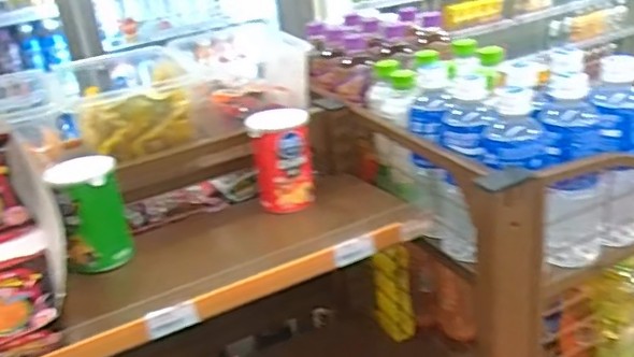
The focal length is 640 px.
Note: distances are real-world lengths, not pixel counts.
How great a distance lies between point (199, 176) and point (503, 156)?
1.377ft

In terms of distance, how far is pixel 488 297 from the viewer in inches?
25.73

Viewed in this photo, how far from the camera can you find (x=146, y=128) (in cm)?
86.9

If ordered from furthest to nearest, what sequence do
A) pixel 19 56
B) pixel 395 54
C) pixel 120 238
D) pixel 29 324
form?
pixel 19 56 → pixel 395 54 → pixel 120 238 → pixel 29 324

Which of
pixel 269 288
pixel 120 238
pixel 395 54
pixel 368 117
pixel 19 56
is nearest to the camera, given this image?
pixel 269 288

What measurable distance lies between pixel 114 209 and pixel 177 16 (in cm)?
178.3

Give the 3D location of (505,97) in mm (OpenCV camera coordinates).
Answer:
(194, -83, 659)

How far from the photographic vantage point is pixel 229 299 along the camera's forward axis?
2.138 feet

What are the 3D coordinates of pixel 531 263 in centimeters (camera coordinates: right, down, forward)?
(21.9, 8.7, 65.5)

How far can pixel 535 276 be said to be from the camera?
665 mm

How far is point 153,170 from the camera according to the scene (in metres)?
0.825

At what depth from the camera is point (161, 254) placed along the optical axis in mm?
797

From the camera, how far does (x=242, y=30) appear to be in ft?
8.037

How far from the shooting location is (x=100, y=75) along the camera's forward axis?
2.083m

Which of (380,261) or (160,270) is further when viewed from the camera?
(380,261)

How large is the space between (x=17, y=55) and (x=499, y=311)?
200.1 cm

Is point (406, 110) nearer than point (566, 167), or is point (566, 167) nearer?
point (566, 167)

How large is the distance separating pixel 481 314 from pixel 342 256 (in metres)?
0.157

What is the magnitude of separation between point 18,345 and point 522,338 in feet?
1.644

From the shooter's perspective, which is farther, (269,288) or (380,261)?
(380,261)

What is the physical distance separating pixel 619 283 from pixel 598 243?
105mm

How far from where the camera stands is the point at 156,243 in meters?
0.811

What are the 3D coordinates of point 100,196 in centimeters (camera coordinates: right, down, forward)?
(-24.5, 2.0, 72.6)
